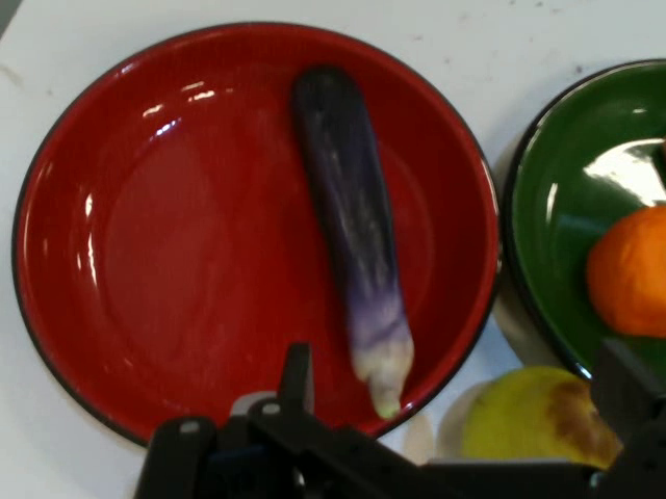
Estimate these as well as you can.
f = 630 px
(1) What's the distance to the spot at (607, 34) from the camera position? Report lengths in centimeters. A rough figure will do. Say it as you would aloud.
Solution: forty-one centimetres
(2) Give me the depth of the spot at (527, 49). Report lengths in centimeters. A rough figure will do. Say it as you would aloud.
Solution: forty centimetres
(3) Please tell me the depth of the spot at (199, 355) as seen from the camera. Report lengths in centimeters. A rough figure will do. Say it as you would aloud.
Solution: thirty-two centimetres
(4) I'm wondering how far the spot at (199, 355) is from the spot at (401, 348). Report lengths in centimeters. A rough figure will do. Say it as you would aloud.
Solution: ten centimetres
